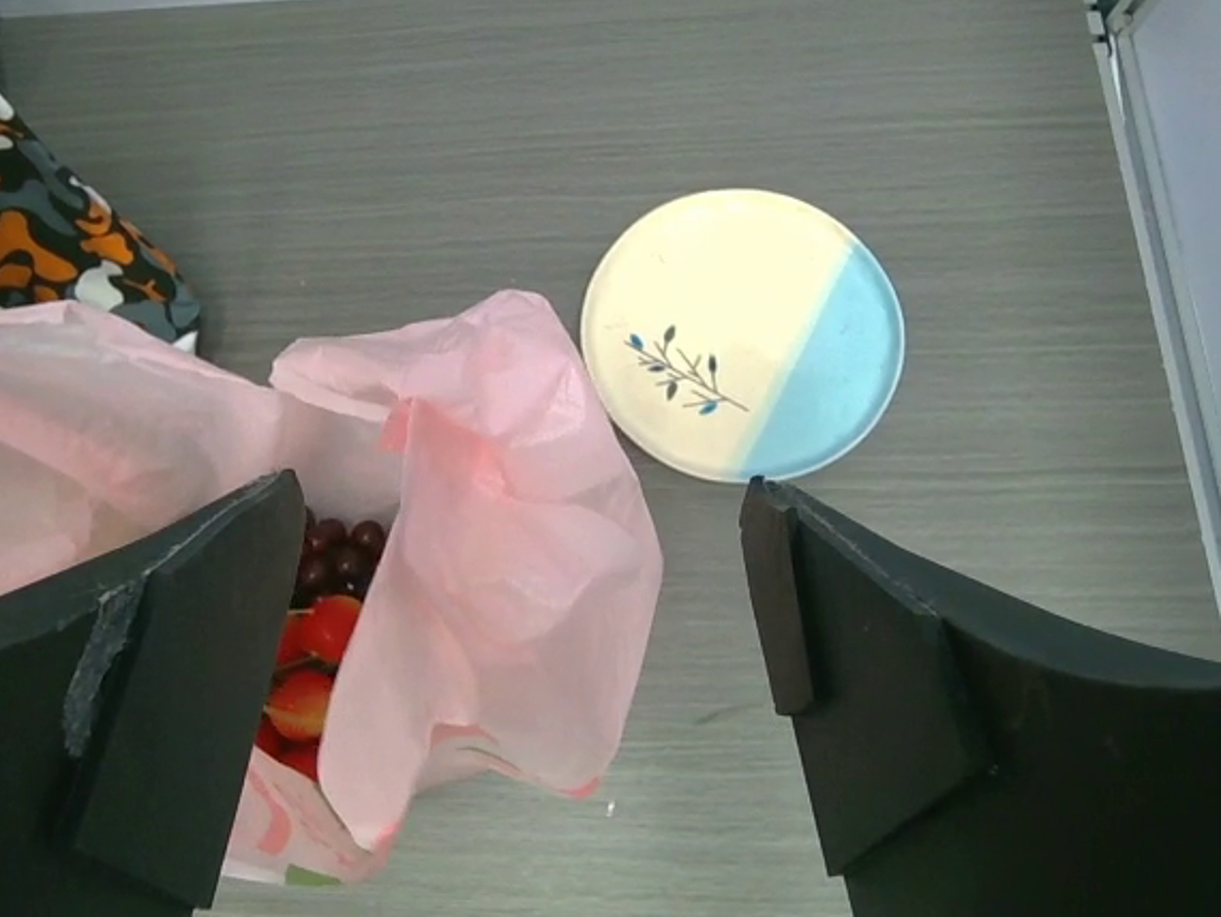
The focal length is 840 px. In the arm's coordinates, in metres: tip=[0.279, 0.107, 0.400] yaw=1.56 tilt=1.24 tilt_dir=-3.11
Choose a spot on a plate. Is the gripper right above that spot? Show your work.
Plate: at (742, 322)
Where the gripper would land: (611, 658)
Error right in the picture ≈ 0.092 m
Error up in the picture ≈ 0.213 m
Picture right, in the arm's axes = (cos(yaw), sin(yaw)) = (cos(1.56), sin(1.56)) = (0.011, 1.000)
Picture up, in the arm's axes = (-sin(yaw), cos(yaw)) = (-1.000, 0.011)
Move = error right · picture right + error up · picture up = 0.092 · (0.011, 1.000) + 0.213 · (-1.000, 0.011) = (-0.212, 0.094) m
New position = tip + move = (0.279, 0.107) + (-0.212, 0.094) = (0.067, 0.201) m
Length of the move = √((-0.212)² + 0.094²) = 0.232 m
Lined up (within 0.02 m)? 0.232 ≥ 0.02, so no
